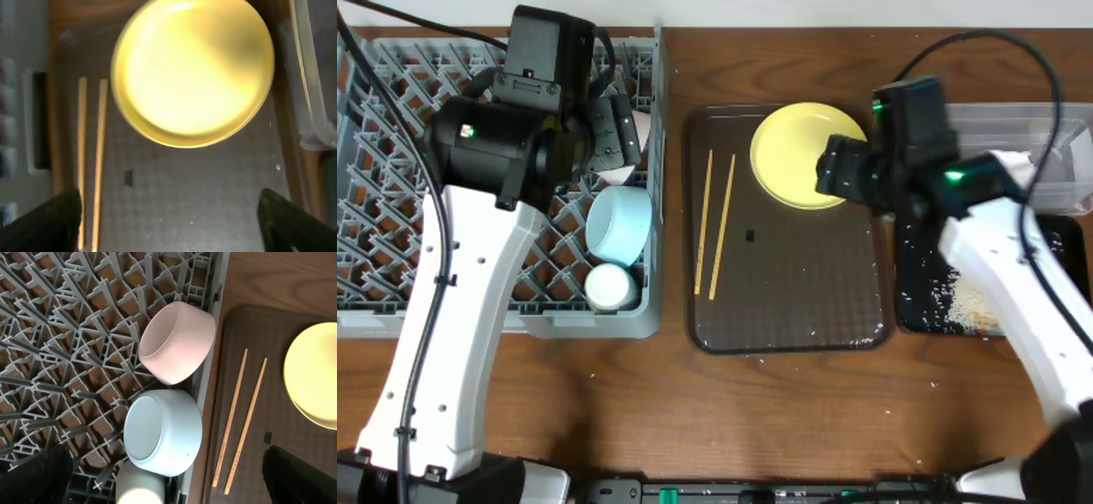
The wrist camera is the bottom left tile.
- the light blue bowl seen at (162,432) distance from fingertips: 16.7 cm
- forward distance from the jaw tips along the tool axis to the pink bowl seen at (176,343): 19.2 cm
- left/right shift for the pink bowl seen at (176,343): 1.5 cm to the right
